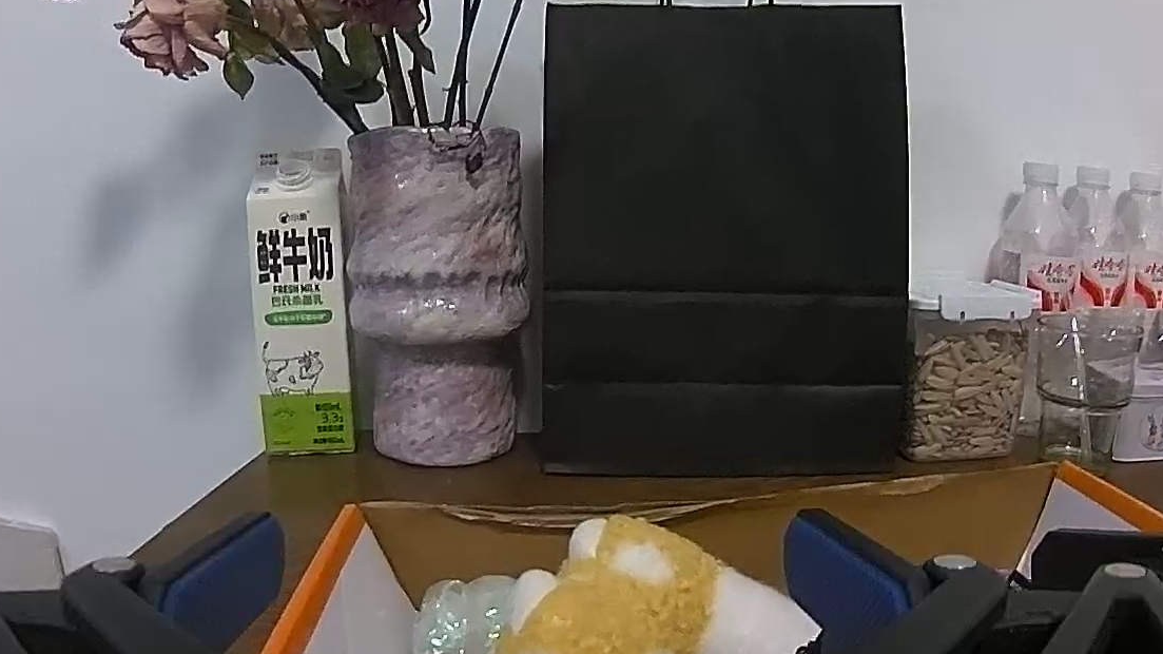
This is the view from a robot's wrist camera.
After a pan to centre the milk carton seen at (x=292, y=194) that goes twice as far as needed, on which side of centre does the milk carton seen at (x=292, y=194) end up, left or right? Right.
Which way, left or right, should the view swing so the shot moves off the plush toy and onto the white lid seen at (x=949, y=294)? Right.
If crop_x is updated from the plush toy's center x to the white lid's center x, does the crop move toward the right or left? Right.
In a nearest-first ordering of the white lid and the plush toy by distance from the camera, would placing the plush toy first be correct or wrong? Correct.
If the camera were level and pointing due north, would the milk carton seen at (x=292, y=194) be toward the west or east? West.
